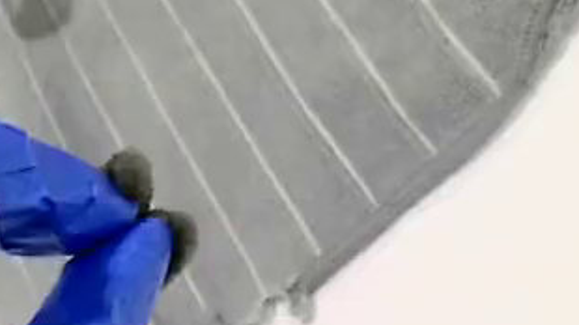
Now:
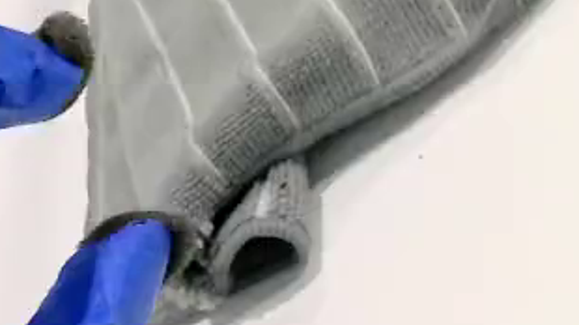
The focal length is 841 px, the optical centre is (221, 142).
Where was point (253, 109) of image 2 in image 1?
moved
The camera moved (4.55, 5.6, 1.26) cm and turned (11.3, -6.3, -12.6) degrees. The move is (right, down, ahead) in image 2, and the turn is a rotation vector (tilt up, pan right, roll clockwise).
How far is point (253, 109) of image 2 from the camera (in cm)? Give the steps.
Match in image 1: it moved, so can't triangulate
Depth ≈ 20.1 cm
